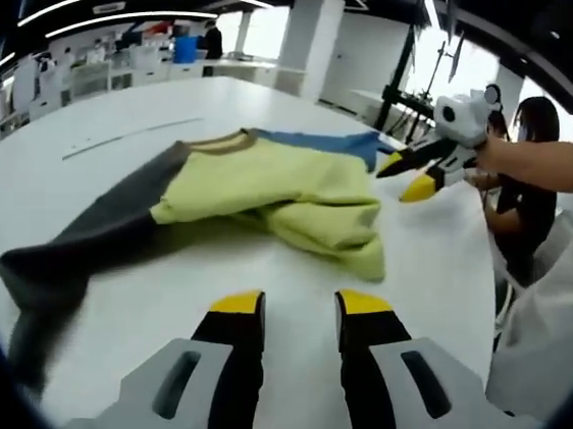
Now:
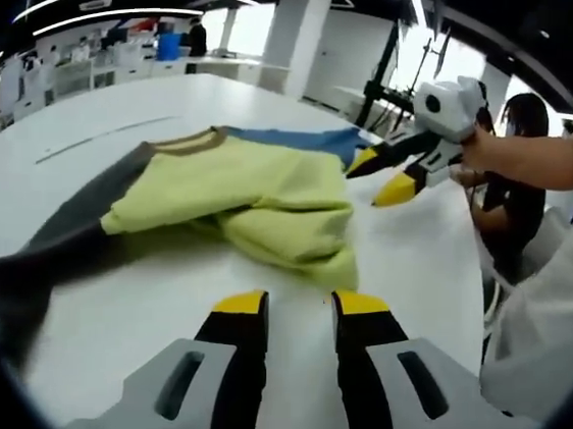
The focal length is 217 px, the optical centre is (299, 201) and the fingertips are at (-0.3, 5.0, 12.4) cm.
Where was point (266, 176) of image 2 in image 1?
[303, 175]
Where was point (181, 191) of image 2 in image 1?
[222, 186]
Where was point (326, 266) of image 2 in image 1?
[358, 254]
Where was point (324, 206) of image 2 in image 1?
[356, 201]
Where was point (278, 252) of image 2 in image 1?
[321, 240]
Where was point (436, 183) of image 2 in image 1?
[453, 183]
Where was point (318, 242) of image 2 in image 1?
[354, 231]
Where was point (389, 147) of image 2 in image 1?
[413, 152]
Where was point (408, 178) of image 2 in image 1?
[429, 178]
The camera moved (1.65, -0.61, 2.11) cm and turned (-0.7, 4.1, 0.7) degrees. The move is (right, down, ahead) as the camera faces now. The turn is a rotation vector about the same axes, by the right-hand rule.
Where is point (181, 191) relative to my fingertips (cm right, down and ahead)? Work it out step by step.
In image 1: (222, 186)
Lens distortion: too large to triangulate
Estimated depth ≈ 13.2 cm
Right of the camera ≈ -8.0 cm
Down from the camera ≈ -0.7 cm
From the fingertips = (right, down, depth) − fingertips = (-8.0, -0.7, 13.2) − (-0.3, 5.0, 12.4) = (-7.7, -5.7, 0.8) cm
If I closed now, would that point be between the fingertips? no
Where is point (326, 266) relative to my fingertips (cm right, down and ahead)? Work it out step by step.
In image 1: (358, 254)
Lens distortion: too large to triangulate
Estimated depth ≈ 13.8 cm
Right of the camera ≈ 1.8 cm
Down from the camera ≈ 4.3 cm
From the fingertips = (right, down, depth) − fingertips = (1.8, 4.3, 13.8) − (-0.3, 5.0, 12.4) = (2.1, -0.7, 1.4) cm
If I closed now, would that point be between the fingertips? maybe
